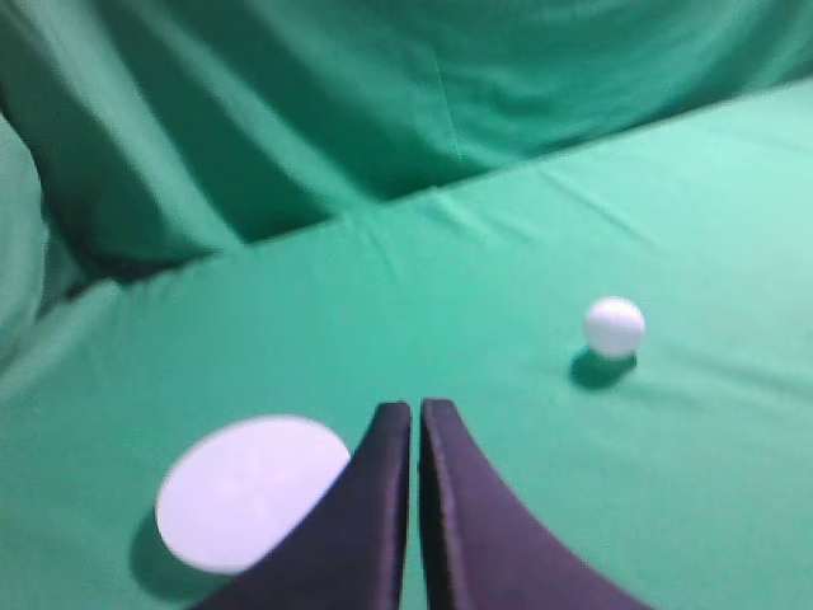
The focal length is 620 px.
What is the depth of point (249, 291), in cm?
56.3
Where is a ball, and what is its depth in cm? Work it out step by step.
Location: (614, 320)
Edge pixels: (614, 296), (614, 359)
Size in the image = 359 - 296 = 63 px
True size ≈ 3.9 cm
Depth = focal length * true size / size in the image = 620 * 3.9 / 63 = 38.4 cm
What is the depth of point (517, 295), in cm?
48.6
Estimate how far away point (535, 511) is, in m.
0.32
